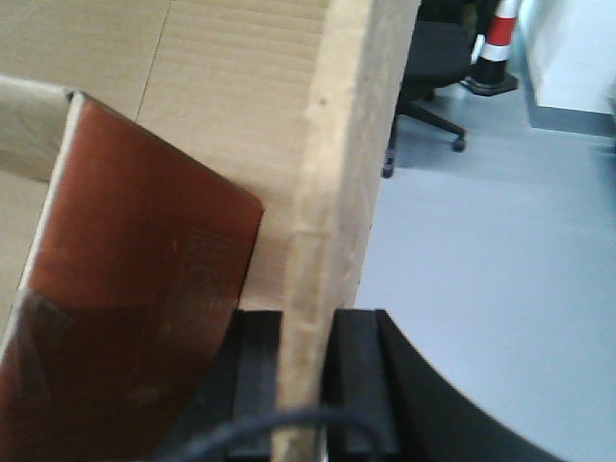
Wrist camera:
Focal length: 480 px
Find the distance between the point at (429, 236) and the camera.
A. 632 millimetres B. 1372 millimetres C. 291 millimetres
B
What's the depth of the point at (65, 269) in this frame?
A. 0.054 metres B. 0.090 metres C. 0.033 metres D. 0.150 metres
D
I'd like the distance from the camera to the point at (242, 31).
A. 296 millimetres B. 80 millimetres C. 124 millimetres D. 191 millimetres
A
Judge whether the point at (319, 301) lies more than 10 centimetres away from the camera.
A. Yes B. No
B
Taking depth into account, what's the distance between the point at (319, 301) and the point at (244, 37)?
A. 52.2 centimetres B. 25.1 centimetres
B
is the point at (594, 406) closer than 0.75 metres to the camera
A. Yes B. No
B
